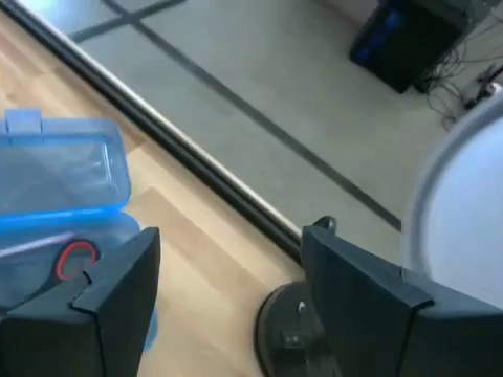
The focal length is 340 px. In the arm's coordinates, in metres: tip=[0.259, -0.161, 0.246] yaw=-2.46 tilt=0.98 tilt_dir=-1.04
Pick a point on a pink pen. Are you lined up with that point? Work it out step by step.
Pink pen: pixel (4, 251)
Spot straight below the gripper: (158, 362)
Offset right in the image ≈ -0.157 m
Offset up in the image ≈ 0.089 m
Image right, in the arm's axes = (cos(yaw), sin(yaw)) = (cos(-2.46), sin(-2.46)) = (-0.777, -0.630)
Image up, in the arm's axes = (-sin(yaw), cos(yaw)) = (0.630, -0.777)
Move = offset right × image right + offset up × image up = -0.157 × (-0.777, -0.630) + 0.089 × (0.630, -0.777) = (0.178, 0.030) m
New position = tip + move = (0.259, -0.161) + (0.178, 0.030) = (0.437, -0.131) m
Distance to move = √(0.178² + 0.030²) = 0.181 m
Lined up (within 0.02 m)? 0.181 ≥ 0.02, so no
